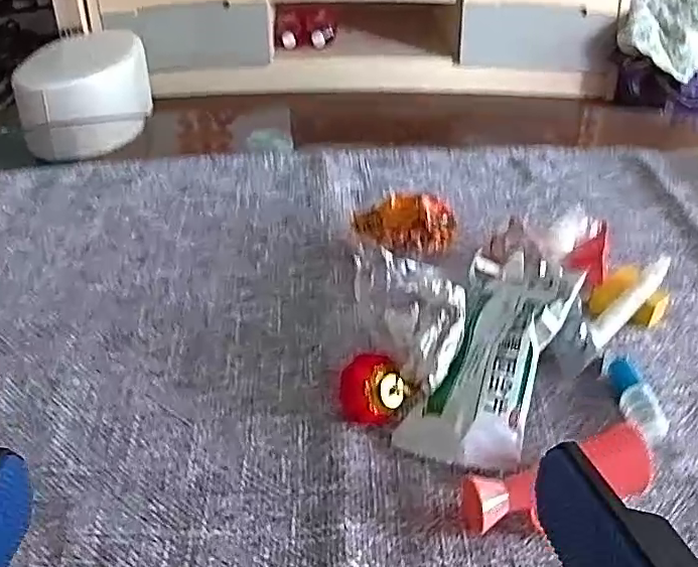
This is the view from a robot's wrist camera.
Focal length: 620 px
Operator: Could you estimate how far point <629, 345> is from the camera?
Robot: About 369 millimetres.
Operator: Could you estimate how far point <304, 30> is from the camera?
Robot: About 1652 millimetres.
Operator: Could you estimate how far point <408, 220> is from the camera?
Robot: About 394 millimetres.
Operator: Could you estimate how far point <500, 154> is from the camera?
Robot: About 554 millimetres.
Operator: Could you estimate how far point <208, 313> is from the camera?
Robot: About 390 millimetres.
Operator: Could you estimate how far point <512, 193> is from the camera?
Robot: About 506 millimetres.
